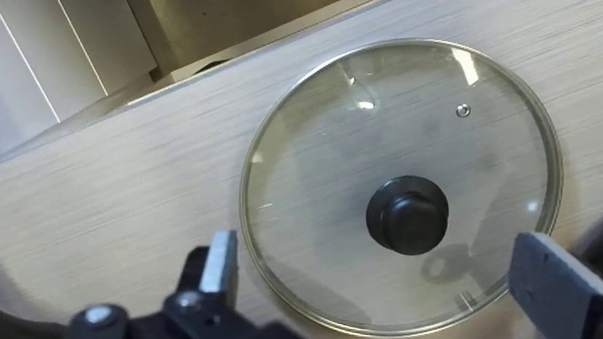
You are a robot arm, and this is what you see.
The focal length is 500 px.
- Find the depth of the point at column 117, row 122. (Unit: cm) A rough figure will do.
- 38 cm
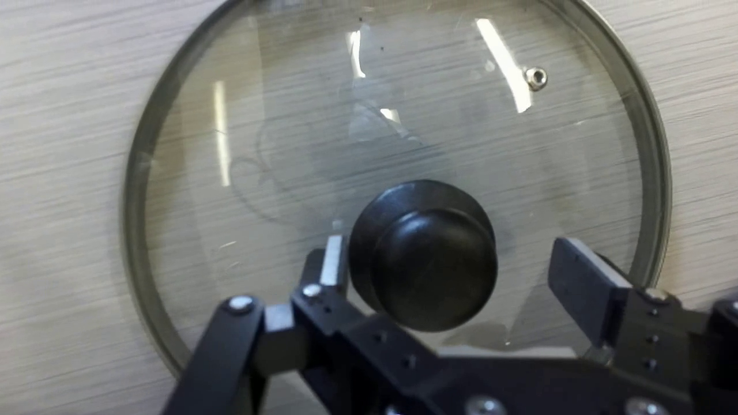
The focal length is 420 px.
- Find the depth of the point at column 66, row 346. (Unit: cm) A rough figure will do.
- 20 cm
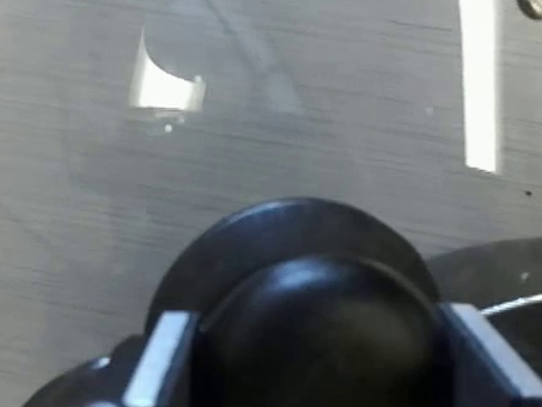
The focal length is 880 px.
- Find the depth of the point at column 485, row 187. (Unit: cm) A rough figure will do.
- 36 cm
